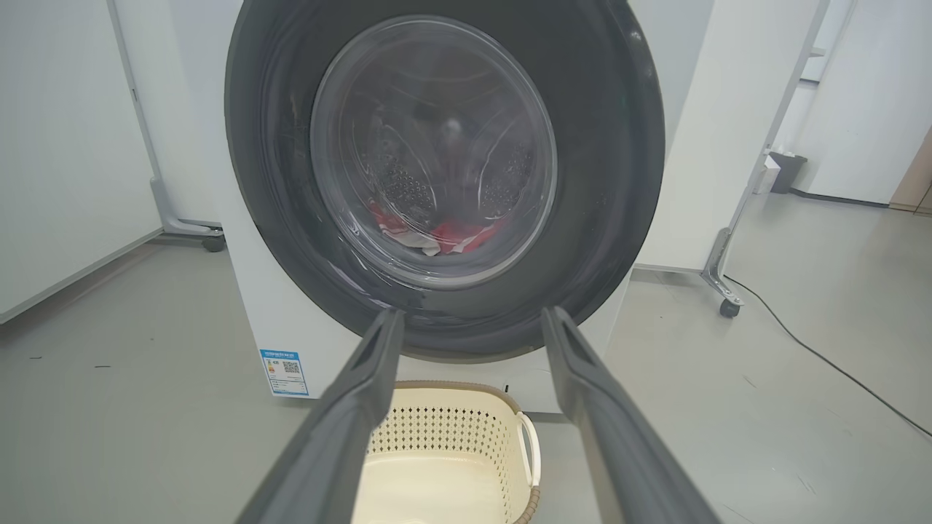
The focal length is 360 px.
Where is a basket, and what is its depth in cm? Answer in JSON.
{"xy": [451, 474], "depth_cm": 52.0}
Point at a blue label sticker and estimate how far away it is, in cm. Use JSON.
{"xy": [279, 361], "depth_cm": 56.4}
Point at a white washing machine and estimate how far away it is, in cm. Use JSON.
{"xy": [432, 132], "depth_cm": 46.0}
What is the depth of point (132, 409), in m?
0.579
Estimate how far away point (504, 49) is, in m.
0.372
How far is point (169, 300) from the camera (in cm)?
85.0
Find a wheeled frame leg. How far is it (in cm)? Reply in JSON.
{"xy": [729, 308], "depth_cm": 99.1}
